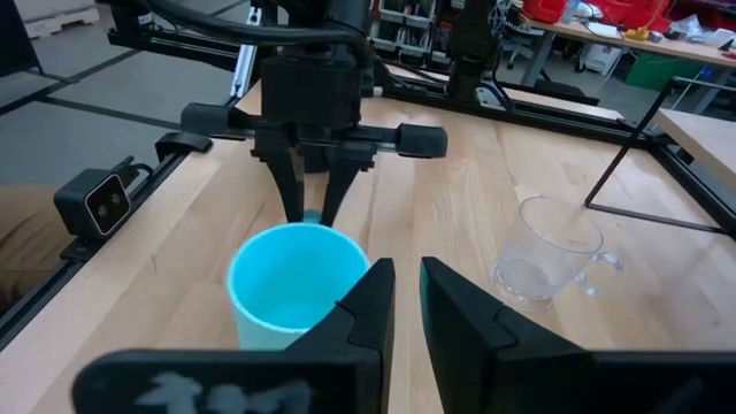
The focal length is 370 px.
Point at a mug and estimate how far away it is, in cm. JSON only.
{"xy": [553, 224], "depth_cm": 36.2}
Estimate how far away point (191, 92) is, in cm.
228.1
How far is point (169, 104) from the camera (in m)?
2.126
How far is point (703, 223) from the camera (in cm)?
51.3
